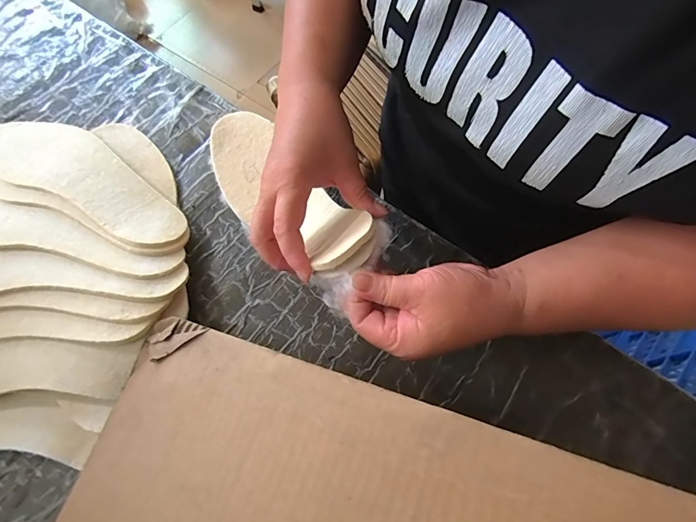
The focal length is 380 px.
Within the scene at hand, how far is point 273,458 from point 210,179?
0.307 m

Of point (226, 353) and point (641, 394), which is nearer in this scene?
point (226, 353)

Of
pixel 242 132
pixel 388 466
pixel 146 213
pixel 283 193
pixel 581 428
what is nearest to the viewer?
pixel 388 466

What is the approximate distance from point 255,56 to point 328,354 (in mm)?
1847

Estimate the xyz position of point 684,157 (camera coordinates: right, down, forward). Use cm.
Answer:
(16.0, -4.8, 19.3)

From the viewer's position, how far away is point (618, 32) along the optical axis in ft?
0.584

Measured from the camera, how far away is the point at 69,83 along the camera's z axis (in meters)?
0.482

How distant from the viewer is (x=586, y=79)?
0.195 meters

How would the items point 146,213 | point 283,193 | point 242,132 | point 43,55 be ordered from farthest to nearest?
point 43,55, point 242,132, point 146,213, point 283,193

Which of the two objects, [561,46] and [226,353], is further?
[226,353]

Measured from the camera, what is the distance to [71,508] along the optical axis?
27.4 centimetres

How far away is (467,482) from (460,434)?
0.025 meters

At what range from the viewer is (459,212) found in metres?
0.468

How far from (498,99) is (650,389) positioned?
29.6 centimetres

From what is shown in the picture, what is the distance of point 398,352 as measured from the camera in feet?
0.885

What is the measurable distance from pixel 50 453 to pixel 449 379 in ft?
1.148

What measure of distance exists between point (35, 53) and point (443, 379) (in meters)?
0.638

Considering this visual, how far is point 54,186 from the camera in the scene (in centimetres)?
38.0

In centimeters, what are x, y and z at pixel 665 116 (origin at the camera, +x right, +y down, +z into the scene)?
(14.5, -6.5, 18.7)

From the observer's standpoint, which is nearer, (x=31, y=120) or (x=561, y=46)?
(x=561, y=46)

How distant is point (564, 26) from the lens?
194mm

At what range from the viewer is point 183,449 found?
0.881 feet

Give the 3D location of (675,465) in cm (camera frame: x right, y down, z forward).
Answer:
(27.7, 17.4, 32.6)
